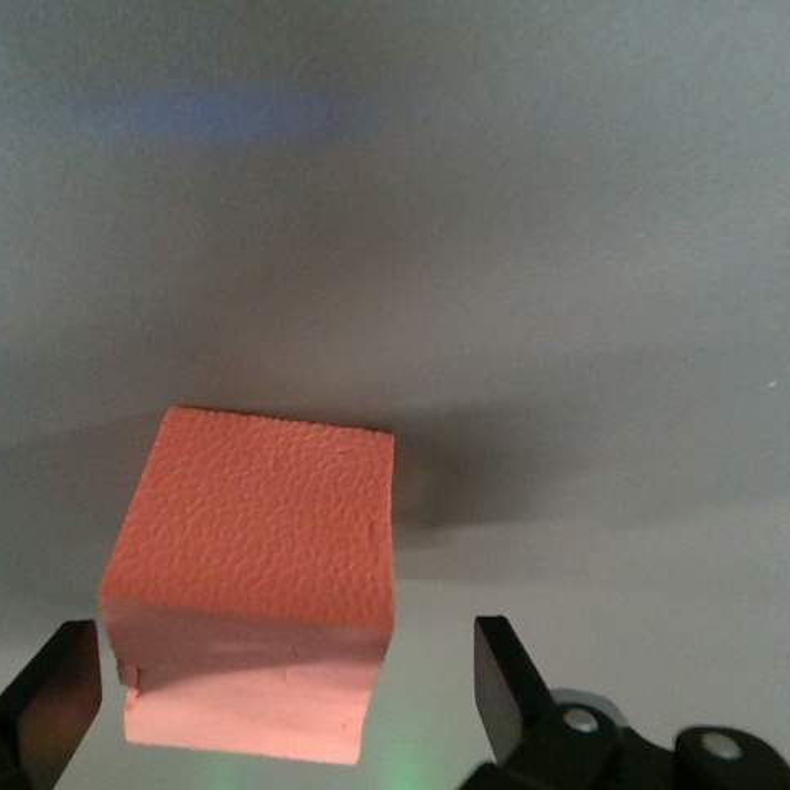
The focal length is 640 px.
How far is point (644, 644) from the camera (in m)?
0.22
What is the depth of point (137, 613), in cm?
12.8
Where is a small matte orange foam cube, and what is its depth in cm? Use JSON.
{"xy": [247, 593], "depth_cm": 12.9}
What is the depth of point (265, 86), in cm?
12.2
